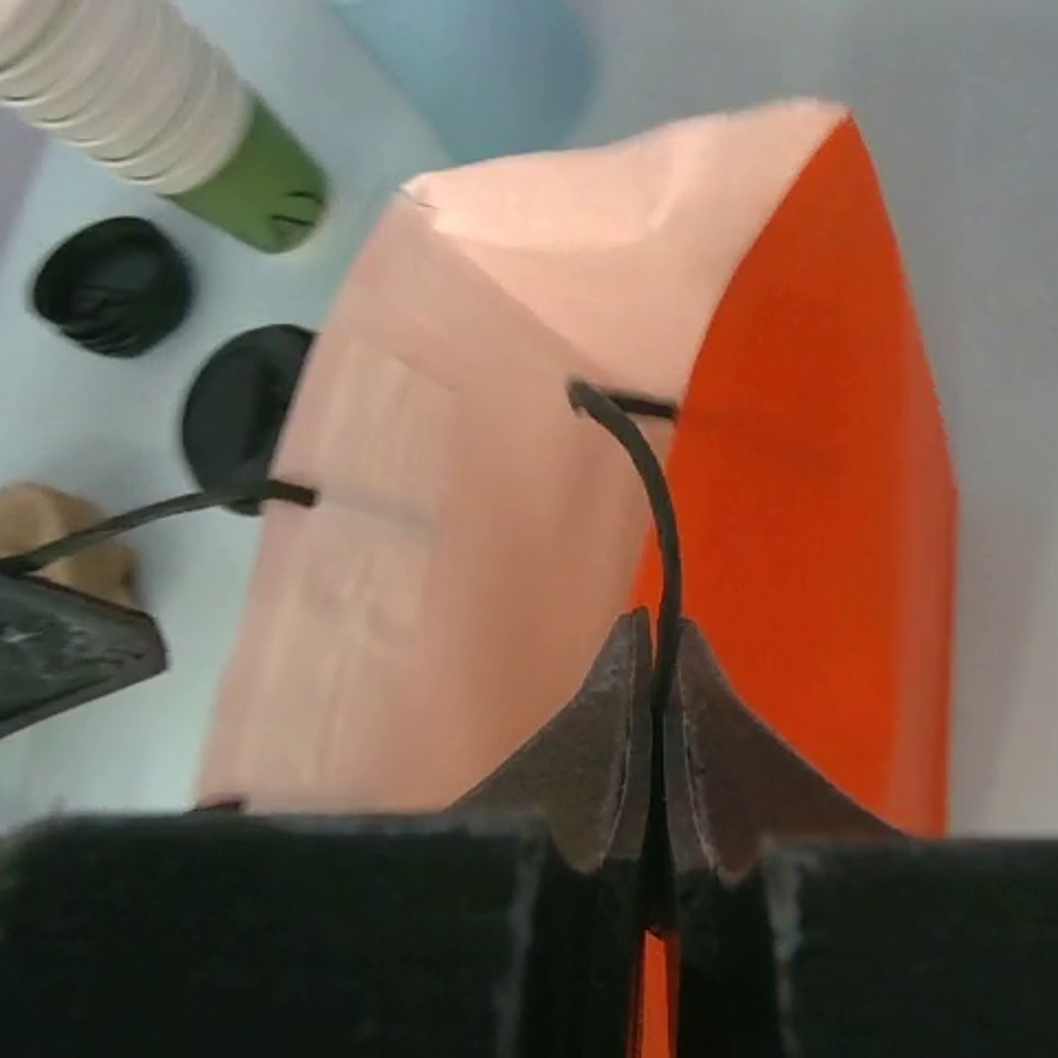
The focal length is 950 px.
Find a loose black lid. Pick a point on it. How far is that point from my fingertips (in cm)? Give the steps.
Where the fingertips would meet: pixel (656, 637), depth ≈ 14.9 cm
Loose black lid: pixel (115, 283), depth ≈ 60.8 cm
Forward = object depth - fingertip depth = 60.8 - 14.9 = 45.9 cm
Right of the fingertips ≈ -35.4 cm
Down from the fingertips ≈ -17.6 cm
Total distance = √(forward² + right² + down²) = √(45.9² + (-35.4)² + (-17.6)²) = 60.6 cm
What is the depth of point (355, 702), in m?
0.223
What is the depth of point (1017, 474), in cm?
42.4
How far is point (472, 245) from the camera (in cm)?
25.2
